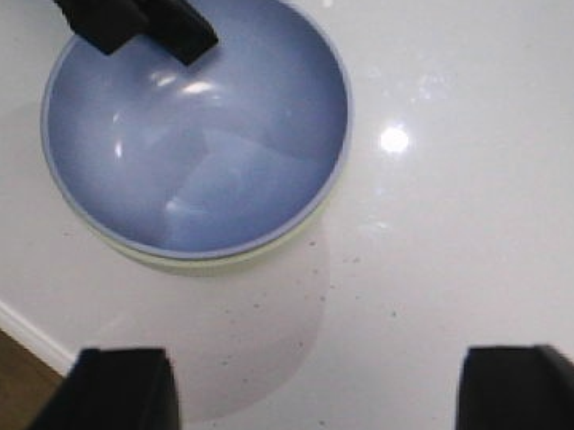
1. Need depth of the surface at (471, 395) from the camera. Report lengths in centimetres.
11.1 cm
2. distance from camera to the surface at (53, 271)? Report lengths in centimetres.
38.6 cm
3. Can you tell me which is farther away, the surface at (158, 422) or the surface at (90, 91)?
The surface at (90, 91)
